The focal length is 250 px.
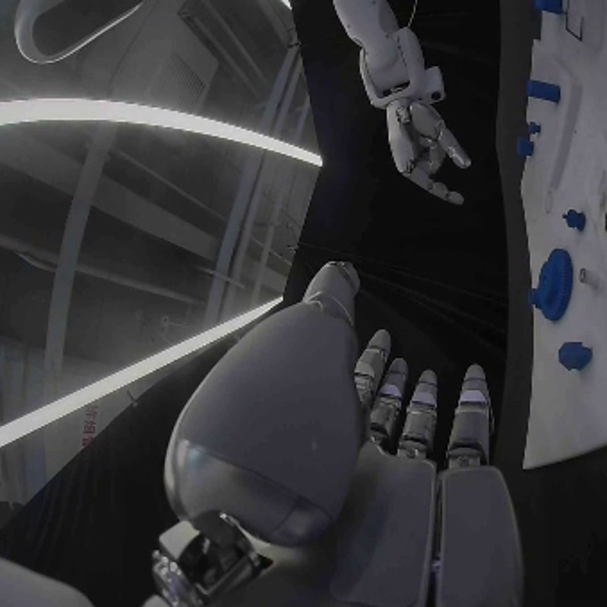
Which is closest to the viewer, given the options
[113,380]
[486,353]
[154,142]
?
[486,353]

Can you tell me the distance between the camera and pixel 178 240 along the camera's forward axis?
1.970 meters

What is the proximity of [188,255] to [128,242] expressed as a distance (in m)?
0.569

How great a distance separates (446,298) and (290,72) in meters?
2.659

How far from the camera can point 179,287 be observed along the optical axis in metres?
2.141

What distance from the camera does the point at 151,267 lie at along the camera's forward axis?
75.59 inches

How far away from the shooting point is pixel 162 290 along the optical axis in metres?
2.033

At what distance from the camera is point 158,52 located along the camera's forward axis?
1.472 m

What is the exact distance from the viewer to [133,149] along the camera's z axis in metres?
1.572

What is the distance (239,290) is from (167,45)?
78.03 inches

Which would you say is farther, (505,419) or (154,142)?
(154,142)

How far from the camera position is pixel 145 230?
175.6 centimetres

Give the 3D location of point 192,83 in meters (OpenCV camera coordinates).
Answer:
(-1.055, -1.641, 1.808)

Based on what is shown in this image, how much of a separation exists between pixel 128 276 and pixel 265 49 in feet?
8.006

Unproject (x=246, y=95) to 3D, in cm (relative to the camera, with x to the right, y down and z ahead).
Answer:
(-63.1, -179.3, 225.2)

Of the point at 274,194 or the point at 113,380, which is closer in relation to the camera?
the point at 113,380

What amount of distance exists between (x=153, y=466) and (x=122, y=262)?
161.6 cm

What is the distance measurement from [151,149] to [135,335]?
136.1cm

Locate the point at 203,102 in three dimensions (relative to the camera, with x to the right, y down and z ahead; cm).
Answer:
(-97.6, -153.4, 194.6)

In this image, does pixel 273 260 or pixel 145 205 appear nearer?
pixel 145 205

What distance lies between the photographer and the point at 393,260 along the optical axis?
113.0 cm

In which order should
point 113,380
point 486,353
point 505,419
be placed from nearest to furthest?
point 505,419 < point 486,353 < point 113,380

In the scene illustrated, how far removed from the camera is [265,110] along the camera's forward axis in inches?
92.22
